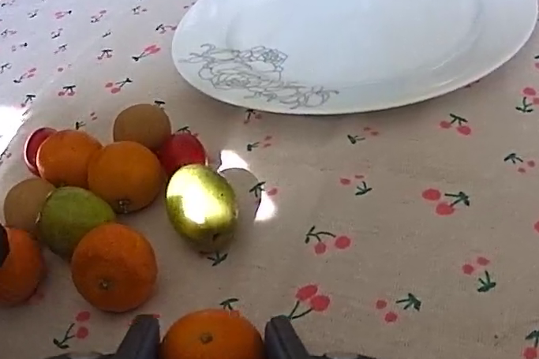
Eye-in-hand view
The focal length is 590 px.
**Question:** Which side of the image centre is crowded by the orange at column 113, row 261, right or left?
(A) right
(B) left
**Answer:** (B) left

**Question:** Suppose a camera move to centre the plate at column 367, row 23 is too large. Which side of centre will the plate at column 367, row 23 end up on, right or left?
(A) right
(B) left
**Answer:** (B) left

